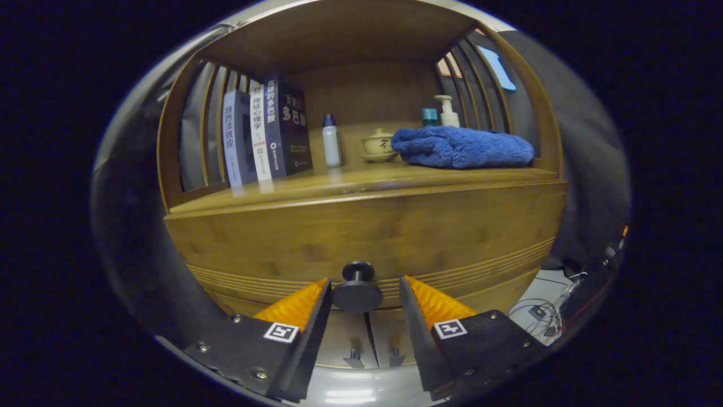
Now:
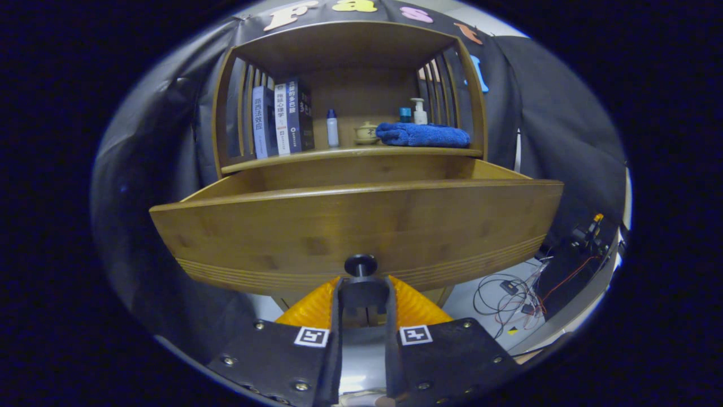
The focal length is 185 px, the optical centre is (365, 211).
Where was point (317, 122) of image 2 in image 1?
[313, 134]
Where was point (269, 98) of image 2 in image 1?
[246, 104]
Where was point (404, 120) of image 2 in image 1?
[430, 124]
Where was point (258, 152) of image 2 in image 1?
[232, 179]
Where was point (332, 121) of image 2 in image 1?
[330, 130]
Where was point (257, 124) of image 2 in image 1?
[228, 140]
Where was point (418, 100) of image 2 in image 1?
[445, 98]
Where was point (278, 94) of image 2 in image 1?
[255, 98]
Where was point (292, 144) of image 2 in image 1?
[274, 167]
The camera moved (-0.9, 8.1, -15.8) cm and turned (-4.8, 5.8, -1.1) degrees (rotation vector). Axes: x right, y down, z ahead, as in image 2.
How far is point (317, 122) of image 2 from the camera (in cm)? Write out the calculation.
Same point in image 1: (313, 134)
Lens distortion: too large to triangulate
Estimated depth ~ 57.6 cm
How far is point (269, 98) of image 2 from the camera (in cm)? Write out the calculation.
Same point in image 1: (246, 104)
Lens distortion: too large to triangulate
Estimated depth ~ 38.5 cm
